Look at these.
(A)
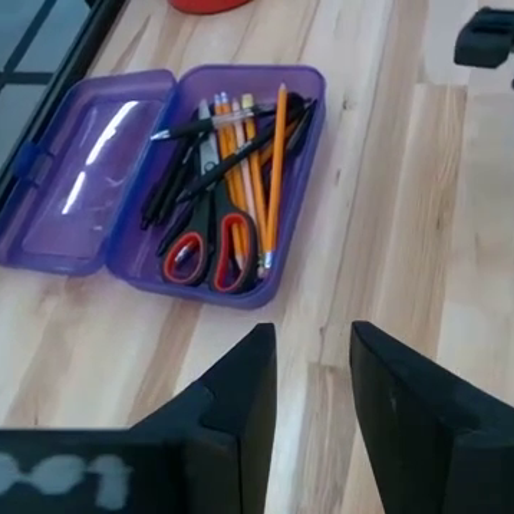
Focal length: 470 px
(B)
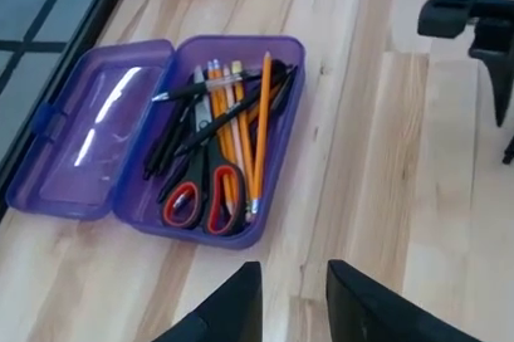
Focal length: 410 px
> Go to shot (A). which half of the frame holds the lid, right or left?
Left
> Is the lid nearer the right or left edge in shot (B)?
Left
